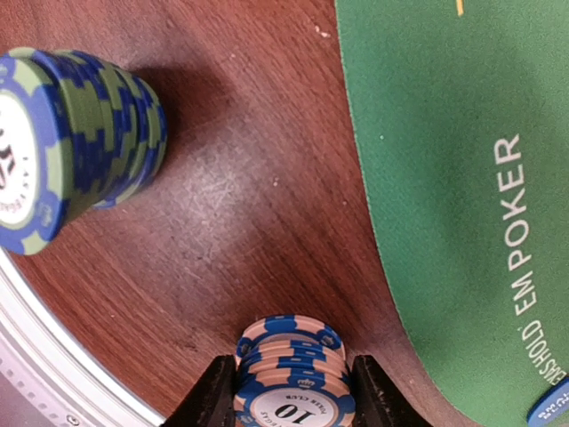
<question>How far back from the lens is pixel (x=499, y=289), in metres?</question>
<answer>about 0.088 metres</answer>
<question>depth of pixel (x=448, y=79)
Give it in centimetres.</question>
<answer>about 6.9 centimetres</answer>
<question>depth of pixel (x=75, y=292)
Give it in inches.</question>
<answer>about 4.0 inches</answer>
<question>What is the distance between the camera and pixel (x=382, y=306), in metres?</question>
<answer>about 0.094 metres</answer>
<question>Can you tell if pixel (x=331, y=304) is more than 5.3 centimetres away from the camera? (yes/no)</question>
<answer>yes</answer>
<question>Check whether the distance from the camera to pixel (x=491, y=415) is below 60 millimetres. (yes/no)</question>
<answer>no</answer>
